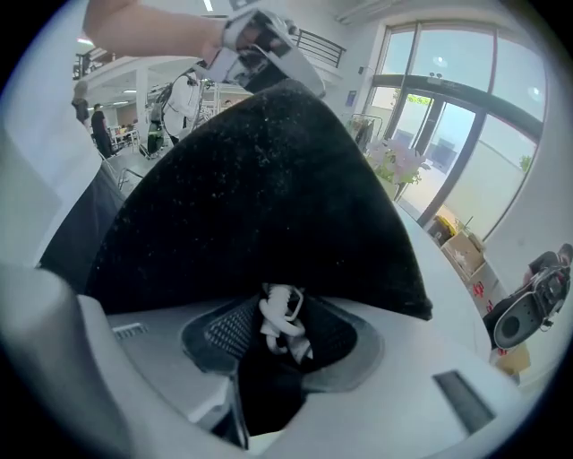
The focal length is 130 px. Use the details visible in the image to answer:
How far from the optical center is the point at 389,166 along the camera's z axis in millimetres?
269

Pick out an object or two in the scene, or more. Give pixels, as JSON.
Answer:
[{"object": "knotted white cord", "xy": [279, 316]}]

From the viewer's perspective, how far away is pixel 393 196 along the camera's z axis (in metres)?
0.330

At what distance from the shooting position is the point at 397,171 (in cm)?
26.6

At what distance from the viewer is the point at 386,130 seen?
6.895 feet

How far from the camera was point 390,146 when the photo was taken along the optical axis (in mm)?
258

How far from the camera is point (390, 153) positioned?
258 millimetres

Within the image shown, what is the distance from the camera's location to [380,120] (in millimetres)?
2163

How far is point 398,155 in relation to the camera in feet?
0.815
